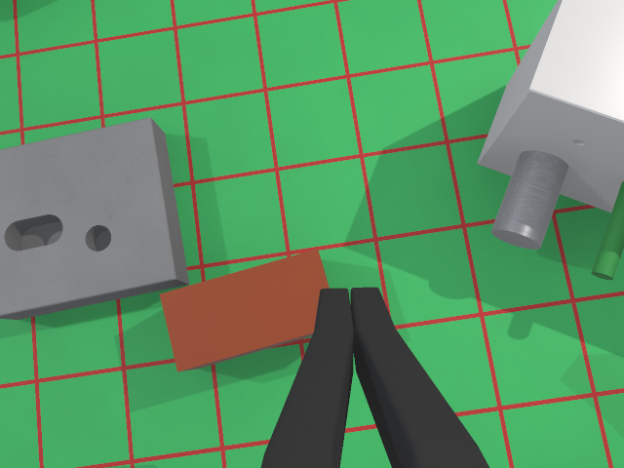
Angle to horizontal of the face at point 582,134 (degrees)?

89 deg

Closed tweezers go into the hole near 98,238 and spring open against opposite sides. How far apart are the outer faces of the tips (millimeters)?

12 millimeters

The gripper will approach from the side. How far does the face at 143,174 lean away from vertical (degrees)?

90 deg

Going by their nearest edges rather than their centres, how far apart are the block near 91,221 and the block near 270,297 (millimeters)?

6 millimeters

